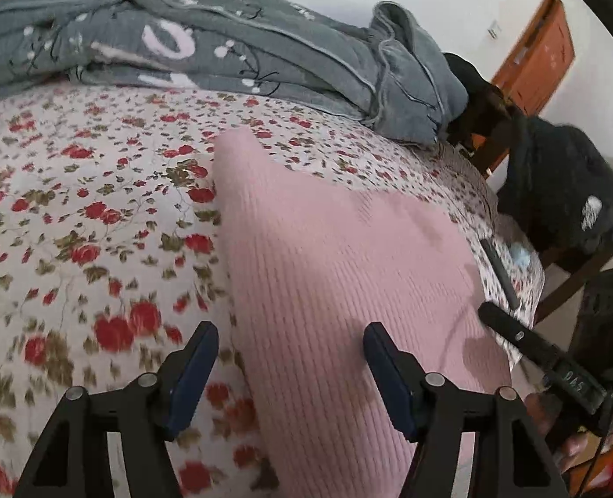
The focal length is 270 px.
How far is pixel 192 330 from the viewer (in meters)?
0.139

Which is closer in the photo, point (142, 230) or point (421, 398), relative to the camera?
point (421, 398)

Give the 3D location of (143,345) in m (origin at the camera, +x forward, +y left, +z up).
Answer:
(0.120, 0.087, -0.052)

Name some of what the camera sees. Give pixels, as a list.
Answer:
- pink ribbed garment (339, 259)

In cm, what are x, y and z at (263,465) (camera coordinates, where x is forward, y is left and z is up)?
(11.3, 2.2, -12.0)

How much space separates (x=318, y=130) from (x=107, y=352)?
437 mm

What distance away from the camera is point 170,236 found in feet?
0.580

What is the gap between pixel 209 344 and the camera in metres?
0.099

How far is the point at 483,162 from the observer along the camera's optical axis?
68.5 centimetres

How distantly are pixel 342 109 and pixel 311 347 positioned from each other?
0.557 meters

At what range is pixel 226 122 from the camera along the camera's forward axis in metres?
0.335

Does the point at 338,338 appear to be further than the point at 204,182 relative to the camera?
No

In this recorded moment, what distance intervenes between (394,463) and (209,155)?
0.303 meters

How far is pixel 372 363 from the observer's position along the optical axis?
10.4 centimetres

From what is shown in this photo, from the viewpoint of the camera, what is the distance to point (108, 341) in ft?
0.362

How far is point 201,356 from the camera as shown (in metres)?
0.089

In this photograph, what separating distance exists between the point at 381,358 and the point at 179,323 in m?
0.110
